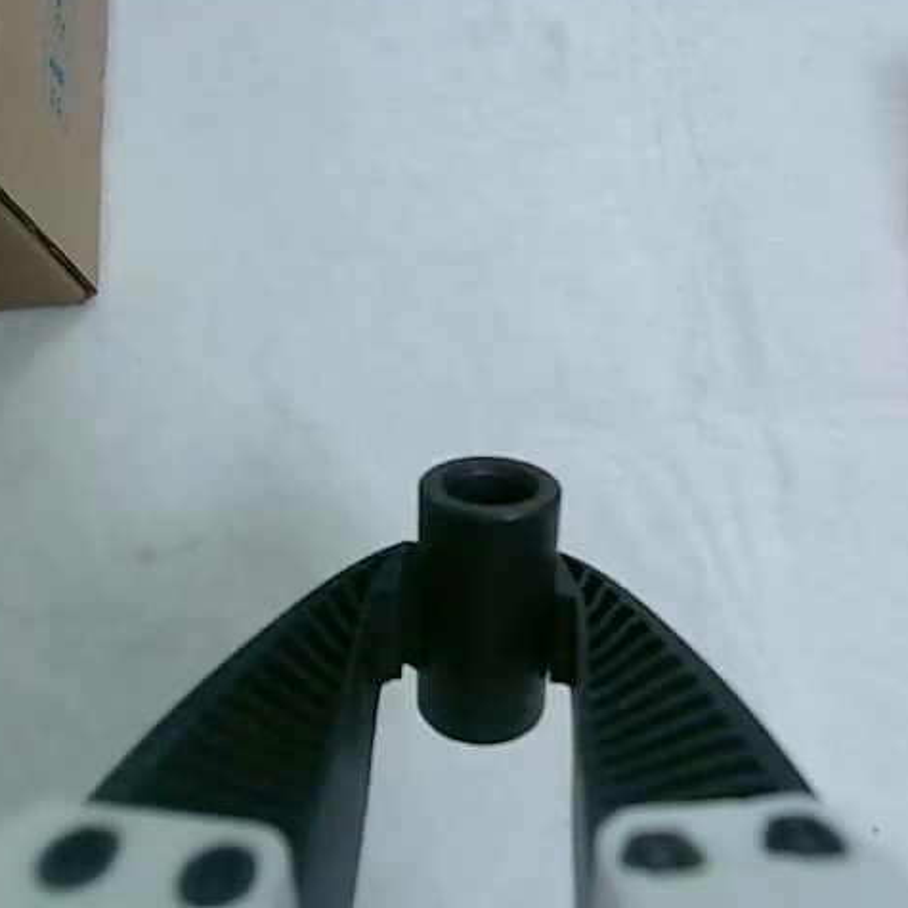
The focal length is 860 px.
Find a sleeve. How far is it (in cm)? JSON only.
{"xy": [488, 513], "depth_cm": 11.9}
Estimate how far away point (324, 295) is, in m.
0.216
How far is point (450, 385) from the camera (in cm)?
20.9
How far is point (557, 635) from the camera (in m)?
0.128
